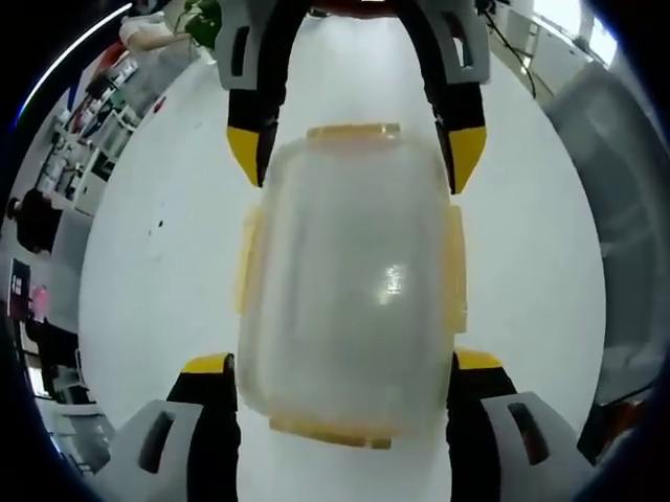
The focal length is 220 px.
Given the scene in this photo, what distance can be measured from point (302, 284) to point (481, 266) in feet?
0.47

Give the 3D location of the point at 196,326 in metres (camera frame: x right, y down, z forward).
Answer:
(-0.158, 0.081, 0.197)

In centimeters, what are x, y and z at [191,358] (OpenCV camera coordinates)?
(-16.8, 11.9, 18.8)

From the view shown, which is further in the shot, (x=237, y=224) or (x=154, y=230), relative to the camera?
(x=154, y=230)

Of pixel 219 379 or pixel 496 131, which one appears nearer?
pixel 219 379

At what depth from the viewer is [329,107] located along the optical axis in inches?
9.61

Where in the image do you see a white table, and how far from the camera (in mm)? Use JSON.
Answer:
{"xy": [157, 314], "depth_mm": 214}

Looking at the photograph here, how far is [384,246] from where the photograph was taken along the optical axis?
5.44 inches

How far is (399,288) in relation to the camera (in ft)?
0.42

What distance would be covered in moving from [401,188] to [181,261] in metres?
0.26

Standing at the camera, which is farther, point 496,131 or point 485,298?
point 496,131

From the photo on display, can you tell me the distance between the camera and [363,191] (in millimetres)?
153

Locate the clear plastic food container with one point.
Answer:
[352, 303]

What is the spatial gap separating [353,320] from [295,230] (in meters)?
0.07

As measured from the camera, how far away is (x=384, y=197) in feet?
0.49

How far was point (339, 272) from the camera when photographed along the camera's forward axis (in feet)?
0.45

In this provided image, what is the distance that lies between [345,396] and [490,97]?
0.39 m

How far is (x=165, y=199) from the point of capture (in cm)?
26.9

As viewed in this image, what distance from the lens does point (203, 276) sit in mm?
211
